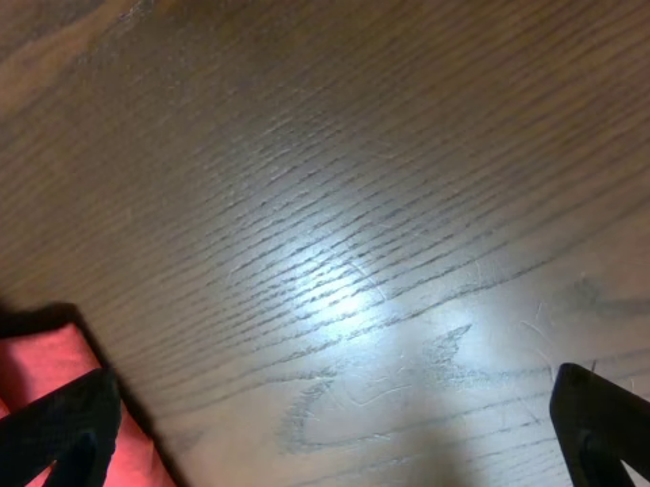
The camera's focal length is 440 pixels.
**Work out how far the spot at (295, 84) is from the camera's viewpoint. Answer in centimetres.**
16.8 cm.

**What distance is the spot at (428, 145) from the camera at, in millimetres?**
174 mm.

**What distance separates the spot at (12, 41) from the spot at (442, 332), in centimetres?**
21.7 cm.

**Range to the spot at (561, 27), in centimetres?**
15.3 cm.

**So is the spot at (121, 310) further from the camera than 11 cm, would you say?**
Yep.

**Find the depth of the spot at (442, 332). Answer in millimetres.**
212 mm.

